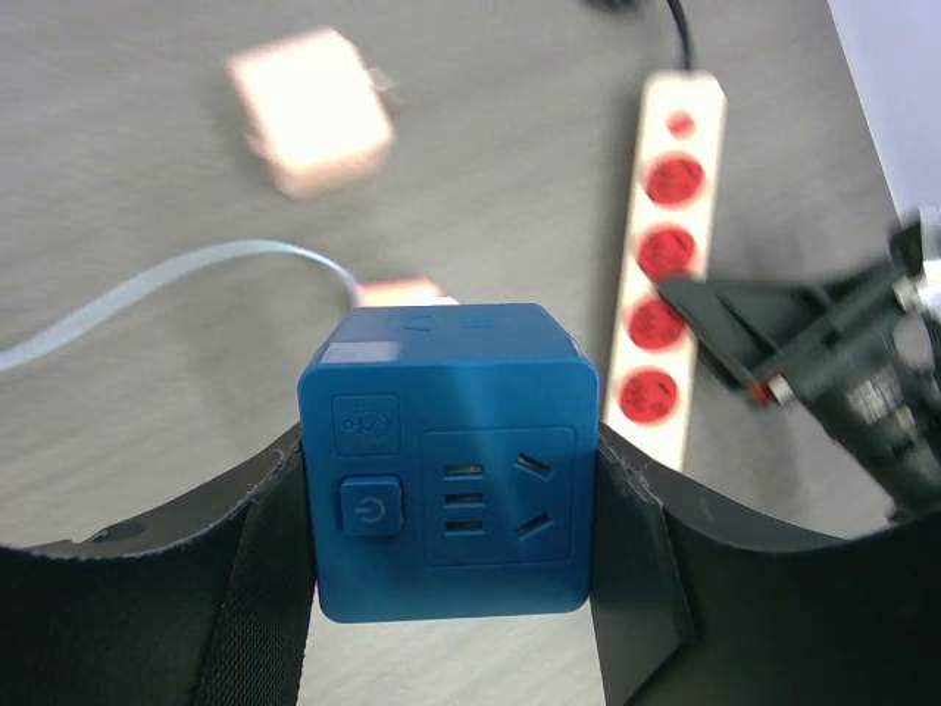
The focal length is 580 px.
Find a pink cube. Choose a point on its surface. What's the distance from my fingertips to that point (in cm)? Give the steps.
Where the fingertips would meet: at (458, 427), depth ≈ 14.9 cm
Pink cube: at (321, 125), depth ≈ 27.8 cm
Forward = object depth - fingertip depth = 27.8 - 14.9 = 12.9 cm
Right of the fingertips ≈ -7.0 cm
Down from the fingertips ≈ -13.0 cm
Straight-line distance = √(forward² + right² + down²) = √(12.9² + (-7.0)² + (-13.0)²) = 19.6 cm
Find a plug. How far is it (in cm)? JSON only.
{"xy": [449, 418], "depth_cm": 11.0}
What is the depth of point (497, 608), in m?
0.119
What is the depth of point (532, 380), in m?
0.110
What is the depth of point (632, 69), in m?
0.394
